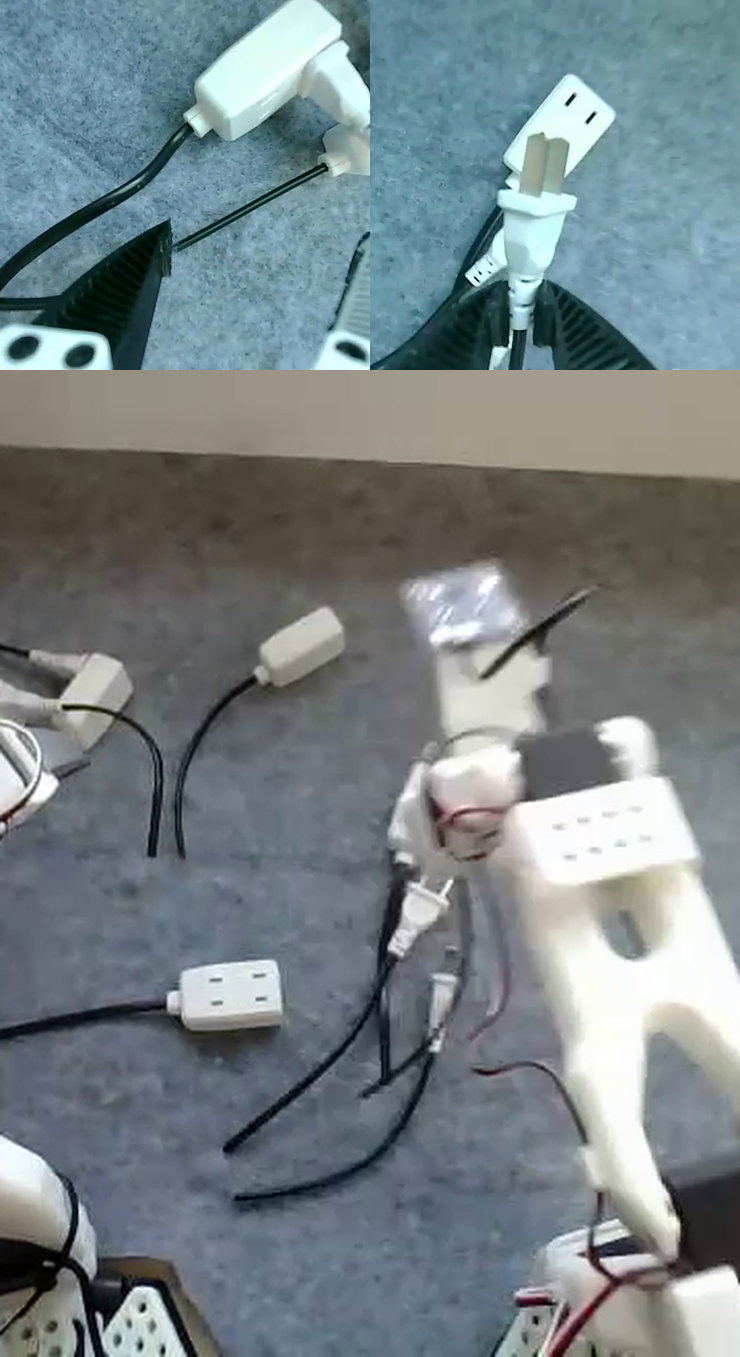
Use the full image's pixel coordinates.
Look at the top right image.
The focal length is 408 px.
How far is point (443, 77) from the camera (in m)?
0.190
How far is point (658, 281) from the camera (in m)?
0.204
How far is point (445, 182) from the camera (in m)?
0.197
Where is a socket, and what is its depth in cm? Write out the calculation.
Location: (563, 122)
Opposite edges: (533, 114), (584, 156)
Apparent size = √((584 - 533)² + (156 - 114)²) = 66 px
Physical size ≈ 2.8 cm
Distance = focal length × physical size / apparent size = 408 × 2.8 / 66 = 17.3 cm
